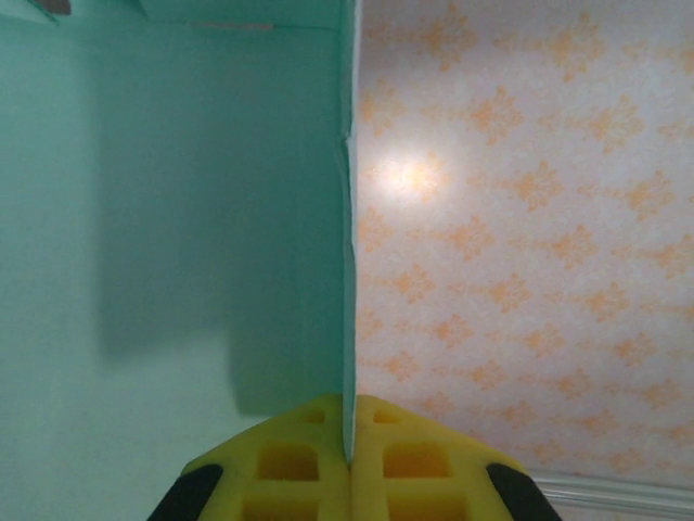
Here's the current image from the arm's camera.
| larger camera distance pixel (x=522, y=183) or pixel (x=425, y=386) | Pixel (x=425, y=386). |
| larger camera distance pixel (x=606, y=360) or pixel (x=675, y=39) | Pixel (x=606, y=360). |
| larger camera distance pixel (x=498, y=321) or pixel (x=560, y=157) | Pixel (x=498, y=321). |
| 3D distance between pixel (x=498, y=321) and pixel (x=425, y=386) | 15.3 cm. |
